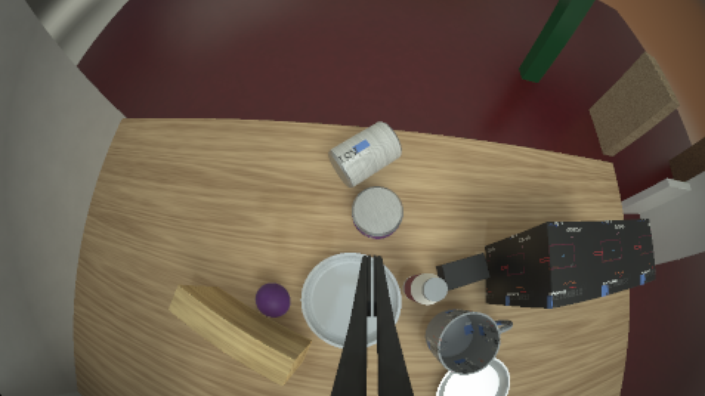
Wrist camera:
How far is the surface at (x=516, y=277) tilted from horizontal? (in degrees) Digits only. 90
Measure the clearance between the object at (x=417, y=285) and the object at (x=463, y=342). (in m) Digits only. 0.034
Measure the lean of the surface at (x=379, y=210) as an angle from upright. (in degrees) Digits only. 90
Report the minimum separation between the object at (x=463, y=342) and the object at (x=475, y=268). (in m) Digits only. 0.033
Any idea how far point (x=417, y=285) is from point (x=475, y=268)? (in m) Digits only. 0.127
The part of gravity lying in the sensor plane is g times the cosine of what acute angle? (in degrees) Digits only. 72
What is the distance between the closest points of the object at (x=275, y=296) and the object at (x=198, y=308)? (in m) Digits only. 0.010
